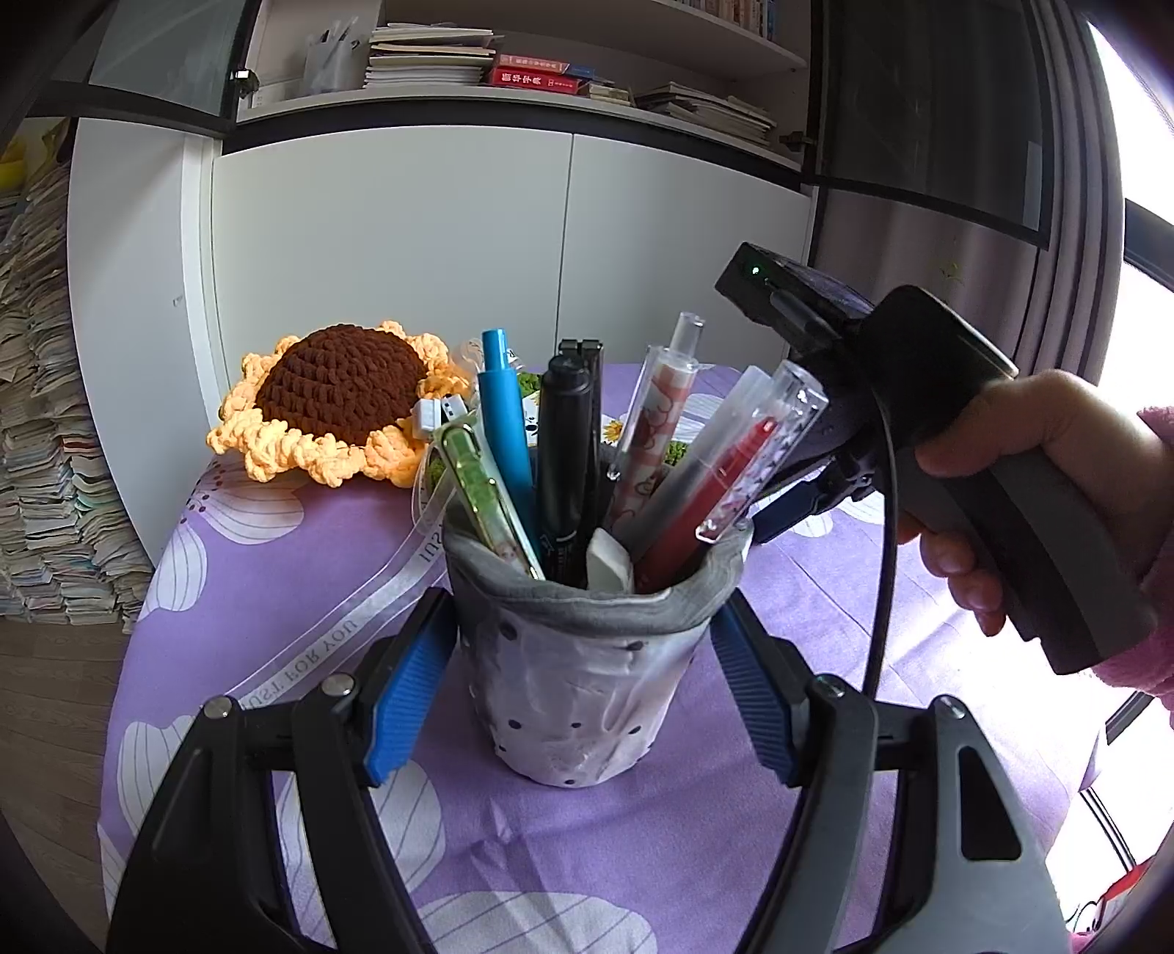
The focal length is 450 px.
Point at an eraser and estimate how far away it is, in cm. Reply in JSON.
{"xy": [609, 564], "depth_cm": 10.2}
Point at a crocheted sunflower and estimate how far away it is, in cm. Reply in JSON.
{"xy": [323, 405], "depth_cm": 24.1}
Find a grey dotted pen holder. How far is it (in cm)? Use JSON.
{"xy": [577, 674], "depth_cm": 8.9}
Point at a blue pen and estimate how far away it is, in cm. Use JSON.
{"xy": [503, 419], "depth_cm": 10.5}
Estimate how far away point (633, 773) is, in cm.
13.7
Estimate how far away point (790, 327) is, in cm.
14.6
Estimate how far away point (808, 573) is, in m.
0.238
